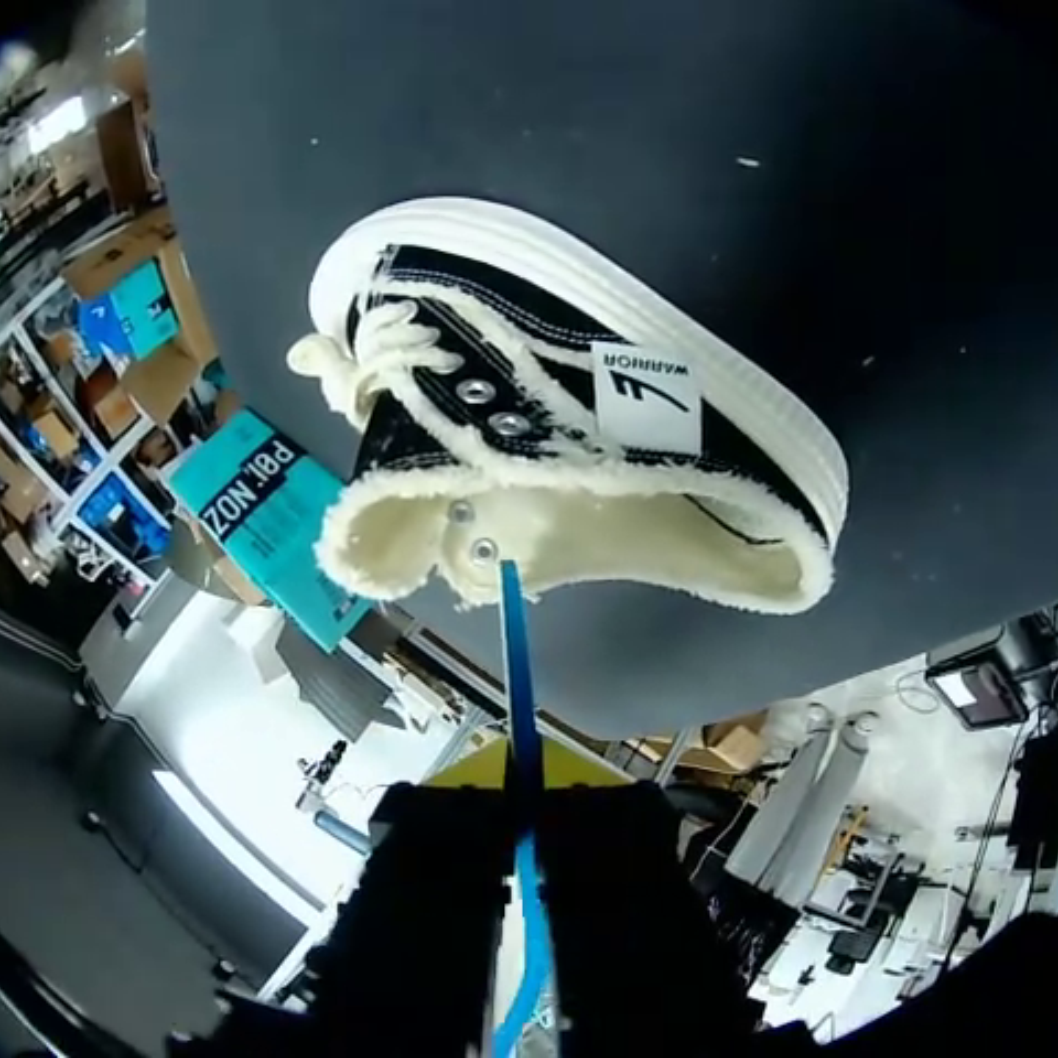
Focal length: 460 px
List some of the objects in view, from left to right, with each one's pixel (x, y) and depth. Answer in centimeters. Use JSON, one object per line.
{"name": "cardboard box", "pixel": [195, 333], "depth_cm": 104.3}
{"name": "teal box", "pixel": [250, 486], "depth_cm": 47.0}
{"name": "black and white shoe", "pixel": [512, 391], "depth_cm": 13.0}

